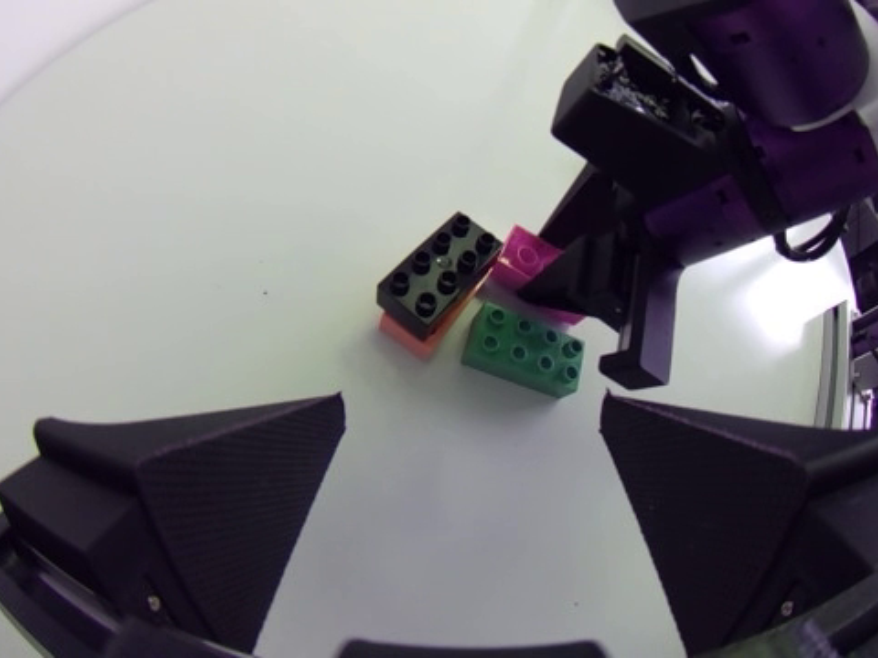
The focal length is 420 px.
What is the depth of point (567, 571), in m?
0.191
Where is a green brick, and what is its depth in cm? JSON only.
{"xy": [518, 350], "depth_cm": 21.8}
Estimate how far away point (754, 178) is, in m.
0.116
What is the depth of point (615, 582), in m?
0.193
